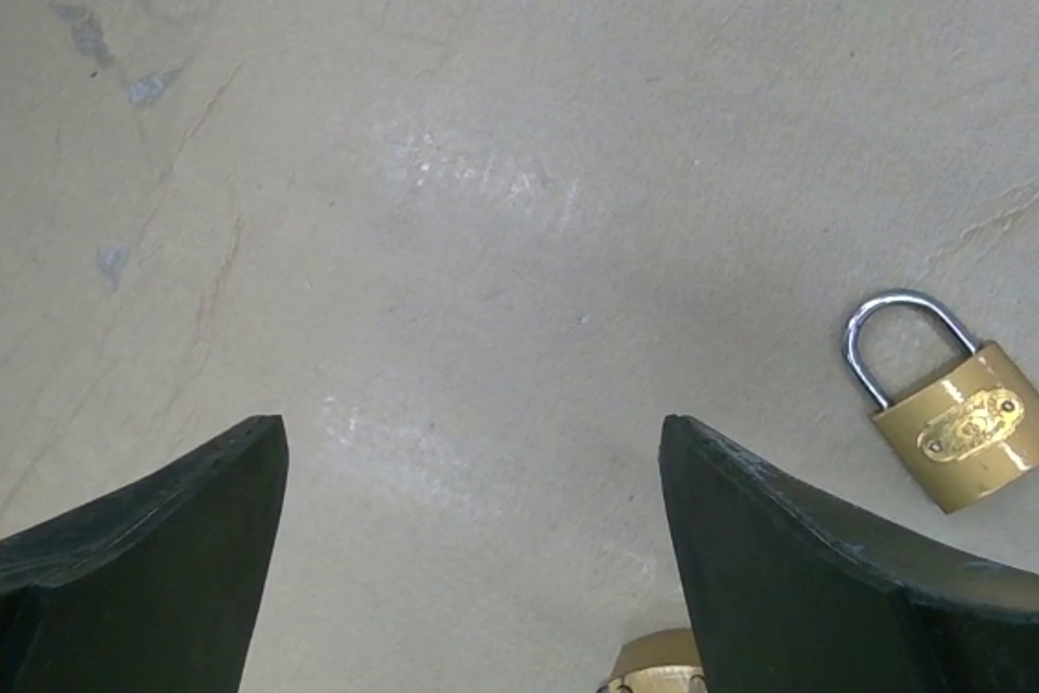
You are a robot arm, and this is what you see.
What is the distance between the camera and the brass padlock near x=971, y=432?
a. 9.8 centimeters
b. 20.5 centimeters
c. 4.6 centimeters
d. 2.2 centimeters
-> b
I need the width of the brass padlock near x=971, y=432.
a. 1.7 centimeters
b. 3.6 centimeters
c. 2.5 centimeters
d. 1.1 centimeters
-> b
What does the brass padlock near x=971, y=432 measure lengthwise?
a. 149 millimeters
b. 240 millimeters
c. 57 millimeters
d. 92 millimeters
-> c
